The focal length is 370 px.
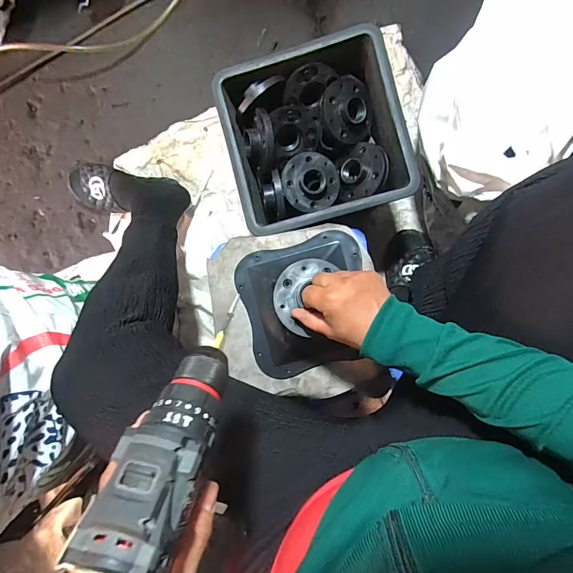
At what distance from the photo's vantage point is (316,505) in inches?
14.75

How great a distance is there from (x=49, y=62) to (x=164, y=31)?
27.5cm

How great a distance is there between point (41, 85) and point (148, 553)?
101.4 centimetres

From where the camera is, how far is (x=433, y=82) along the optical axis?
611mm

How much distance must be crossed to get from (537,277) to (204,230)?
0.60 meters

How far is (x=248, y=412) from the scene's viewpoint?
1.471ft

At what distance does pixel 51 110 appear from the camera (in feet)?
2.78

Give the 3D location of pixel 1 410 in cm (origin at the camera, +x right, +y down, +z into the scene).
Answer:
(-35.2, 15.3, 46.0)

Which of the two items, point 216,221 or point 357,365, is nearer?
point 357,365

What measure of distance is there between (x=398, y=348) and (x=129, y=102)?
79.9cm

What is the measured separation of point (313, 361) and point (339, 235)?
0.18m

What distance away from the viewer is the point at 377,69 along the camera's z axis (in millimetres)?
551

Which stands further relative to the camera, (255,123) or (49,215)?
(49,215)

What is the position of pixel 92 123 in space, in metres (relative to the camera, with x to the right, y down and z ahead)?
(-0.434, -0.367, 0.837)

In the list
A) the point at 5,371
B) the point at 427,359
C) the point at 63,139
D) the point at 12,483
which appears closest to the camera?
the point at 427,359

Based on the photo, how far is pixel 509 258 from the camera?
1.307 ft

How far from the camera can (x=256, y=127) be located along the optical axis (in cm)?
57.5

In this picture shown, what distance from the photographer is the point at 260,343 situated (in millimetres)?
540

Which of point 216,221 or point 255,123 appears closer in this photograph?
point 255,123

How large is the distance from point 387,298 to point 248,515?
0.28 m

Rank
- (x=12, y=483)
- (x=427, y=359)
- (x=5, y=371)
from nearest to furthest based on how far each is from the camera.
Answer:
(x=427, y=359)
(x=5, y=371)
(x=12, y=483)

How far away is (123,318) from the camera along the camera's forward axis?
18.99 inches

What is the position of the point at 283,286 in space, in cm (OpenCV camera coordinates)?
(-0.4, 0.0, 46.1)
